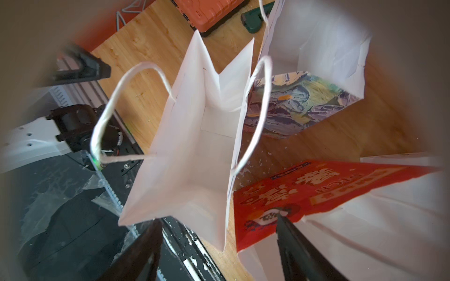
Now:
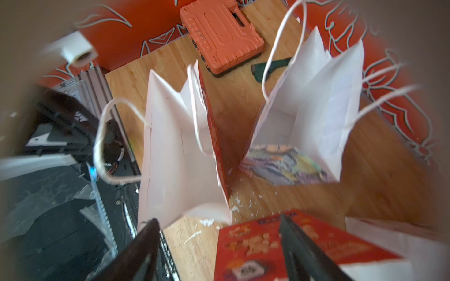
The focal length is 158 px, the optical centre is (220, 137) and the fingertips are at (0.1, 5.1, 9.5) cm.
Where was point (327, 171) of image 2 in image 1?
[347, 92]
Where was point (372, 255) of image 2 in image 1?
[407, 174]
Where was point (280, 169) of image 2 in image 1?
[289, 113]
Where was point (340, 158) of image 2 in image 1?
[362, 74]
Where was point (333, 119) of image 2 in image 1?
[345, 39]
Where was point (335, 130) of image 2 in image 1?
[351, 48]
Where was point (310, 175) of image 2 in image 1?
[326, 107]
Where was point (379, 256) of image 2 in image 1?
[417, 173]
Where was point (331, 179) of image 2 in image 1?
[352, 101]
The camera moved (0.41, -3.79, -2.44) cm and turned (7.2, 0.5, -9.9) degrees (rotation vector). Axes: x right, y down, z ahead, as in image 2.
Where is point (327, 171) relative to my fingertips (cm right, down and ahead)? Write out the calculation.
In image 1: (347, 92)
Lens distortion: small, but non-square pixels can throw off triangulation
Depth ~ 18.6 cm
Right of the camera ~ 12.6 cm
Down from the camera ~ 3.8 cm
Offset = (right, down, depth) - fingertips = (12.6, 3.8, 18.6) - (0.1, 5.1, 9.5) = (12.5, -1.3, 9.1) cm
Would closing now pinch that exact spot? no
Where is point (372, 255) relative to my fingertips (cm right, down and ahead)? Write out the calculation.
In image 1: (407, 174)
Lens distortion: small
With the camera's turn undone = (407, 174) rotated by (-7.2, -0.5, 9.9) degrees = (402, 229)
Disparity in x = 402 - 372 = 30 px
Pixels from centre = 402 - 220 = 182 px
Depth = (focal length * move right - pixels from centre * move ahead) / disparity = (158 * 0.41 - 182 * (-2.44)) / 30 = (64.78 - (-444.08)) / 30 = 508.86 / 30 = 17.0 cm
Right of the camera ~ 16.4 cm
Down from the camera ~ 11.9 cm
Offset = (right, down, depth) - fingertips = (16.4, 11.9, 17.0) - (0.1, 5.1, 9.5) = (16.3, 6.8, 7.5) cm
Would closing now pinch that exact spot? no
